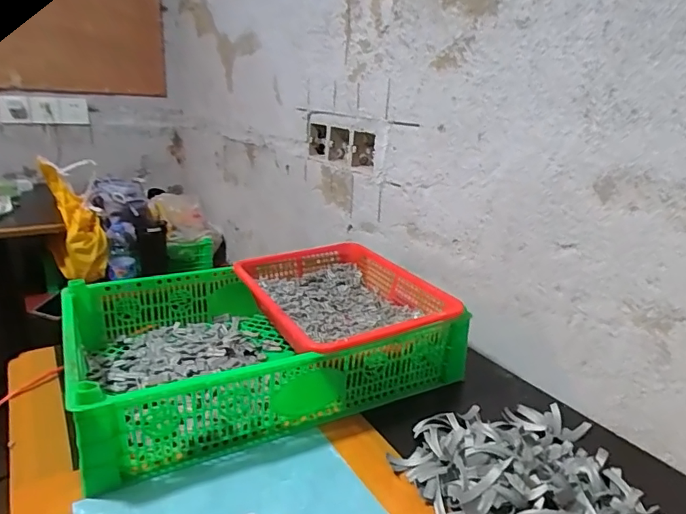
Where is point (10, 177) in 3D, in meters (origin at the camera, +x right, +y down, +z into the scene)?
(-1.081, -0.259, 1.583)

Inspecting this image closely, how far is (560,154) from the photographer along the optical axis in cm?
59.8

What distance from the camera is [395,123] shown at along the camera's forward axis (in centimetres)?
84.1

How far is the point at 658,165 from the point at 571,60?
0.529ft

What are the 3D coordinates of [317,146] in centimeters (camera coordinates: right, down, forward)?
(-5.8, -25.1, 109.9)

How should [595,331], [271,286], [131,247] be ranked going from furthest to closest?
[131,247] > [271,286] > [595,331]

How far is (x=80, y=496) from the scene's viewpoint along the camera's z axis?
1.472 feet

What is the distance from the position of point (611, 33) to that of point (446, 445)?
1.581 ft

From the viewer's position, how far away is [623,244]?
1.800 feet

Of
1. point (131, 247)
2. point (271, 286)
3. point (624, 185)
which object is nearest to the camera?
point (624, 185)

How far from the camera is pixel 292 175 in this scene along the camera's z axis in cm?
118.8

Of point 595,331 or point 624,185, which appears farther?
point 595,331

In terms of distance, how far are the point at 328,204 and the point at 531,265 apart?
1.694 feet

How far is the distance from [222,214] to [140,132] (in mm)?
469

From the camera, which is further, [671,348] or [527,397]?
[527,397]

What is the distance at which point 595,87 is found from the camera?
55.1cm

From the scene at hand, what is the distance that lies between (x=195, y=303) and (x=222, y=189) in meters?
0.918

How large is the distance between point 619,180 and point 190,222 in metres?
1.209

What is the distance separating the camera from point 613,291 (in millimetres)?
563

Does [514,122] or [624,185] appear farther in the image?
[514,122]

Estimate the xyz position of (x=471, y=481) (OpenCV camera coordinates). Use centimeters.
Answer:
(12.0, 21.1, 45.6)

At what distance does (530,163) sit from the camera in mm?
636

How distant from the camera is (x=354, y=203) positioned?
0.978m
